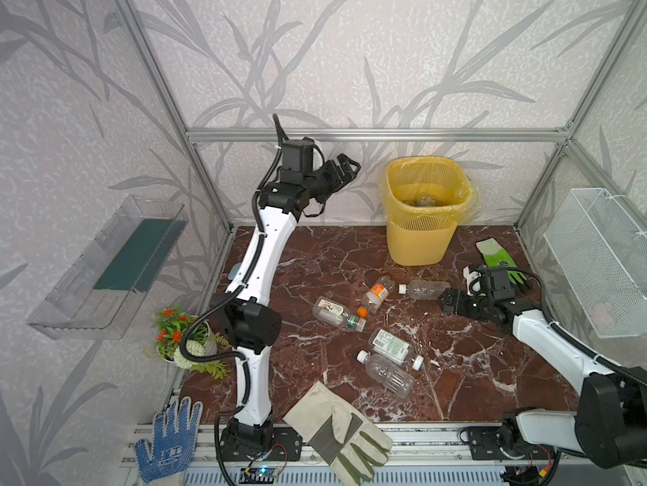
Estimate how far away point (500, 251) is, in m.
1.14
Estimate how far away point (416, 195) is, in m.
1.13
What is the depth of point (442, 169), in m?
1.05
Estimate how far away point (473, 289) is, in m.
0.79
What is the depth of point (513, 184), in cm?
114.9
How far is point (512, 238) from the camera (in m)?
1.22
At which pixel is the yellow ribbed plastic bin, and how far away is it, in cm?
(426, 197), 107.8 cm
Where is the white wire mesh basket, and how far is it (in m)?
(622, 284), 0.651 m
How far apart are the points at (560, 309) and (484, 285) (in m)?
0.53
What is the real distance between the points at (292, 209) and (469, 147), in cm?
72.0
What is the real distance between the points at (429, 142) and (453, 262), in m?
0.43
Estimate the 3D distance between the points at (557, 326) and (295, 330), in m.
0.69
